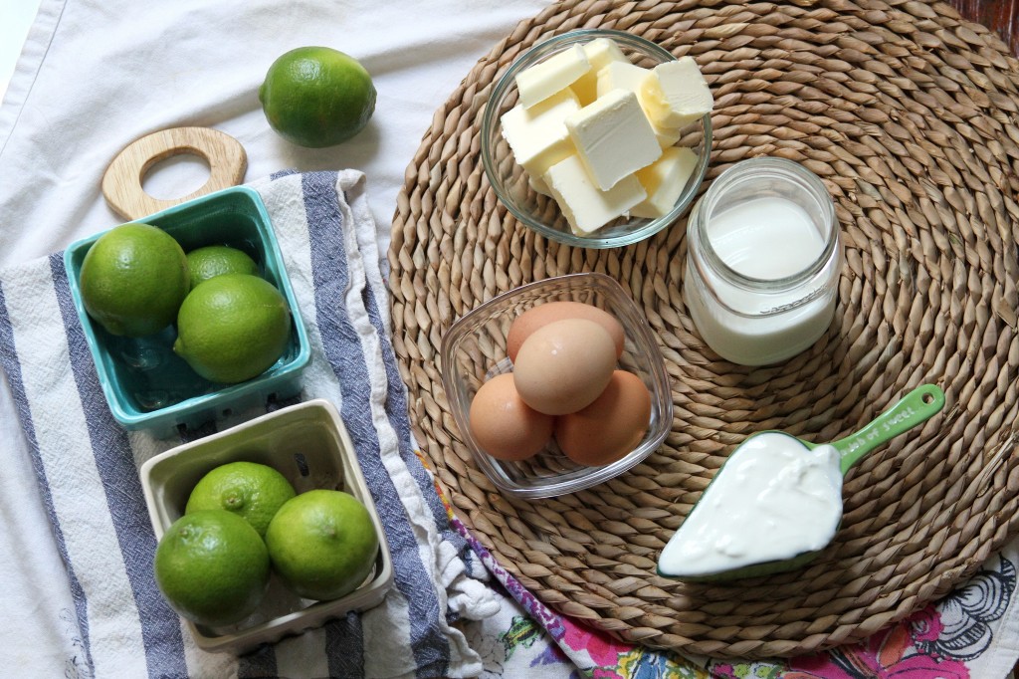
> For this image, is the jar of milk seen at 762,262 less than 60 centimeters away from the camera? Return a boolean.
false
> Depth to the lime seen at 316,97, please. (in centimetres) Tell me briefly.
Roughly 81 centimeters.
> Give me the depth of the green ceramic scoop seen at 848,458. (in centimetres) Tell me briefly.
The depth is 75 centimeters.
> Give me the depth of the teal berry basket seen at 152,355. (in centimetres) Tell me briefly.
About 80 centimeters from the camera.
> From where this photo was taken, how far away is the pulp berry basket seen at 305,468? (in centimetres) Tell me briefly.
It's about 80 centimeters away.
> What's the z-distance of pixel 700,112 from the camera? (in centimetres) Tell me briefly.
Looks like 76 centimeters.
